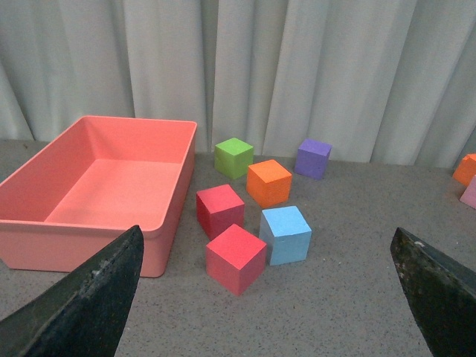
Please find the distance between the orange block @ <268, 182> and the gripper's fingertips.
Approximately 43.0 centimetres
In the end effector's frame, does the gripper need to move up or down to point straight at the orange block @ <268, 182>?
Down
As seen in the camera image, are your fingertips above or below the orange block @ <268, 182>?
Below
